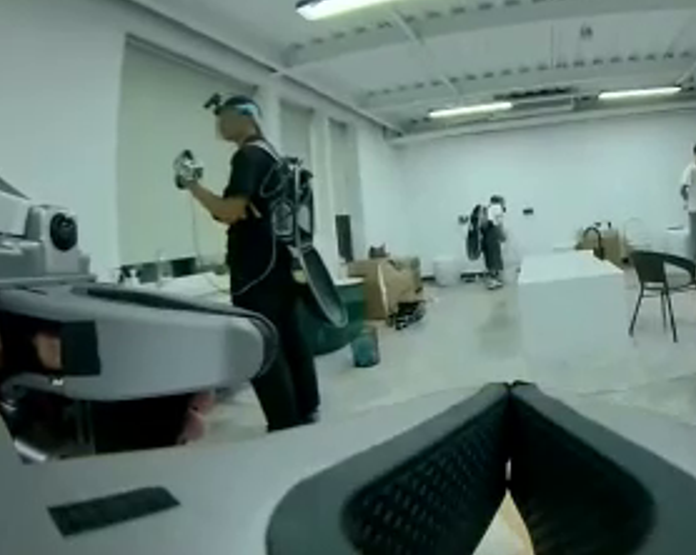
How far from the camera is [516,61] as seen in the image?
349.0cm

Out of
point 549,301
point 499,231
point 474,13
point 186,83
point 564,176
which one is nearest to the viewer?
point 549,301

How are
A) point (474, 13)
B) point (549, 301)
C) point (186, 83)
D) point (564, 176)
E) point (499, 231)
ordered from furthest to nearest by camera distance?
1. point (499, 231)
2. point (564, 176)
3. point (186, 83)
4. point (474, 13)
5. point (549, 301)

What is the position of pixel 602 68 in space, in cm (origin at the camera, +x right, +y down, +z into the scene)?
(283.5, -245.1, 323.6)

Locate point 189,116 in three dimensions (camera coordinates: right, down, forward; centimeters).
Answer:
(-139.8, -125.3, 311.7)

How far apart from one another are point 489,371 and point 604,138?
3.397 meters

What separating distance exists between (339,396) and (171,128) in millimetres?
2358

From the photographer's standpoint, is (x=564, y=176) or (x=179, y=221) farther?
(x=564, y=176)

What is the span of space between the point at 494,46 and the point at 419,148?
1.819 meters

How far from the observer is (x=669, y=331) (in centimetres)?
211.4

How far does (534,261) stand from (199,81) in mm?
3415

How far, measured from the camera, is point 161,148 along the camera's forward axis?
293.5 centimetres

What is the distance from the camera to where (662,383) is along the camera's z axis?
5.095 feet

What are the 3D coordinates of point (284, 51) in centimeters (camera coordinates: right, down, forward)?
(-76.9, -214.7, 347.4)

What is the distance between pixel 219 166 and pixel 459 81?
2.922 m

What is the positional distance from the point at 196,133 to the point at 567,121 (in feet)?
13.344

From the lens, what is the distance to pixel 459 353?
2.901m

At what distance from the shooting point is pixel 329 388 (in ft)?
8.932

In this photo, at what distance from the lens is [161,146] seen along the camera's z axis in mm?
2934

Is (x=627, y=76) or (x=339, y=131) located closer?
(x=627, y=76)

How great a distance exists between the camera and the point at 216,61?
10.201ft

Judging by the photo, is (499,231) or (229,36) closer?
(229,36)

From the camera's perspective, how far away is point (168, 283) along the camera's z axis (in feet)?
8.850
